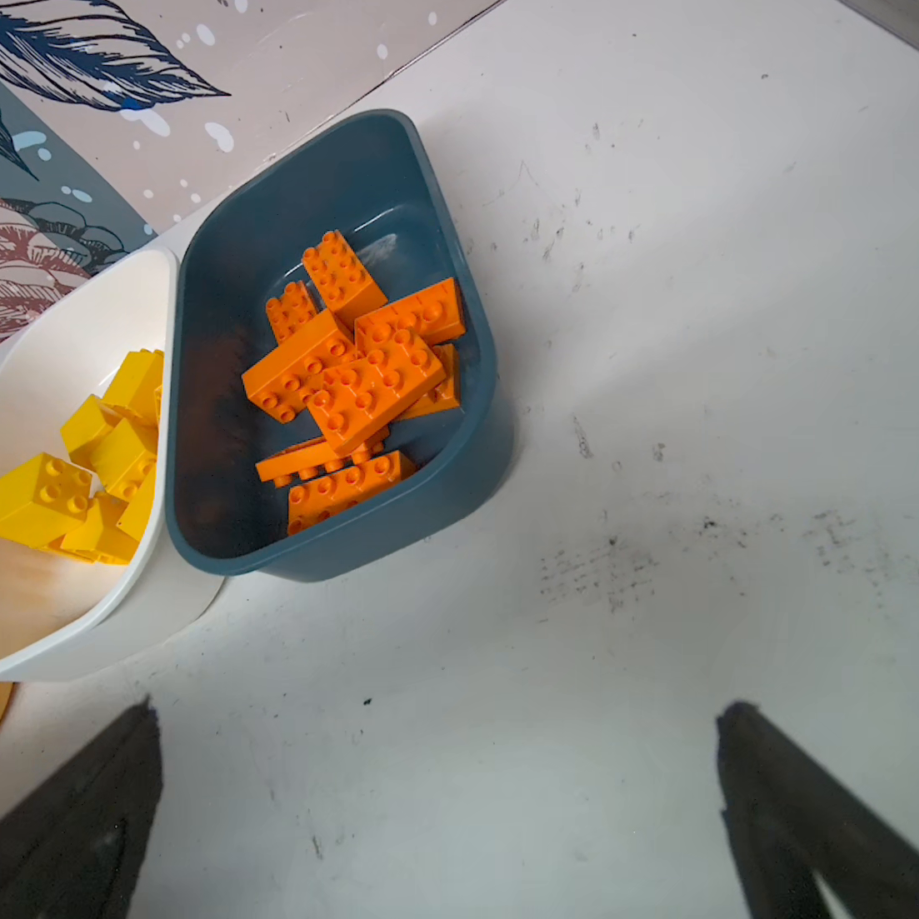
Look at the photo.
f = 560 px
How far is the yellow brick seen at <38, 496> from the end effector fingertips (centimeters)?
30.4

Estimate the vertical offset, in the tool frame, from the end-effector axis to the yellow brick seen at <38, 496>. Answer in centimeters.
down by 8.7

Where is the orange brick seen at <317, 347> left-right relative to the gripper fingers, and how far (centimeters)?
left by 6.9

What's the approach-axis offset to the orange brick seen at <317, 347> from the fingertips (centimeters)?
23.1

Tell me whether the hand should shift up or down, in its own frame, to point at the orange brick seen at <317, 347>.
down

